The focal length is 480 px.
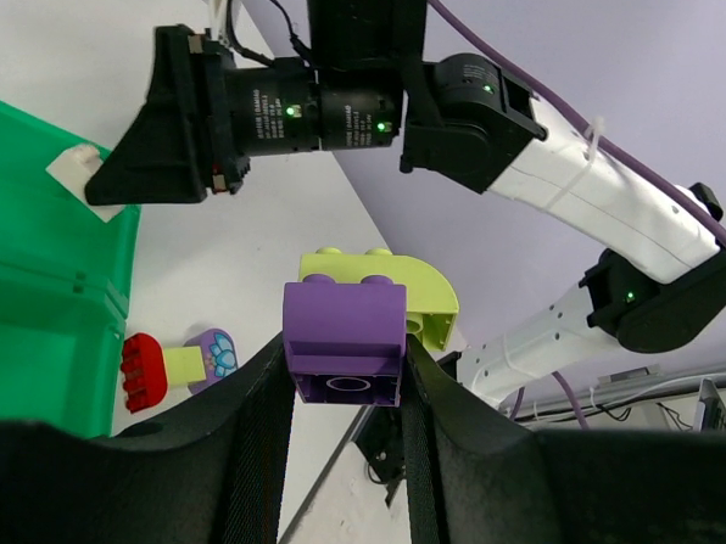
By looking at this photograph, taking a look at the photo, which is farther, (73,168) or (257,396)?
(73,168)

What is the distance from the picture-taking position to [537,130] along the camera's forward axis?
11.83 inches

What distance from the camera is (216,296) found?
1.692 ft

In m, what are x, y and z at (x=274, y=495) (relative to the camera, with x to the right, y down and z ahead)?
(-0.021, 0.052, 0.110)

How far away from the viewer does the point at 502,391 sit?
54.3 cm

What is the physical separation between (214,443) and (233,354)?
413 mm

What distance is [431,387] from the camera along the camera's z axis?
0.10 meters

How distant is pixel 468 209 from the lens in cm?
79.8

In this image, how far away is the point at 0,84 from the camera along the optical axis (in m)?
0.41

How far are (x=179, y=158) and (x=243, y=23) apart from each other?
0.55 m

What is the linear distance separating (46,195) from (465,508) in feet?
1.51

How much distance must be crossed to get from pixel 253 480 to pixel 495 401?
0.51 m

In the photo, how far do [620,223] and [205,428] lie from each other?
35.8 centimetres

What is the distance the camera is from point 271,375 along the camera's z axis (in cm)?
10.6

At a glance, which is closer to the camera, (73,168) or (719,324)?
(73,168)

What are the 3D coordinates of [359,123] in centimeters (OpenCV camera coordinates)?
(-0.2, -9.4, 30.5)

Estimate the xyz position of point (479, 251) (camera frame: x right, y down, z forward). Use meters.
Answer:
(0.202, -0.036, 0.827)

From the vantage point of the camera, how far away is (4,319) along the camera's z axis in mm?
341

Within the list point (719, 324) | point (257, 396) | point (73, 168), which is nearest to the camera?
point (257, 396)

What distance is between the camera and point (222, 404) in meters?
0.09

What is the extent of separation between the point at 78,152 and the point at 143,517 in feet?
1.02

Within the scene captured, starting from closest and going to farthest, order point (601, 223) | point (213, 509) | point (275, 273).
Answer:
point (213, 509) < point (601, 223) < point (275, 273)

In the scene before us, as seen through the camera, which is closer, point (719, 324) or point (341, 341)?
point (341, 341)
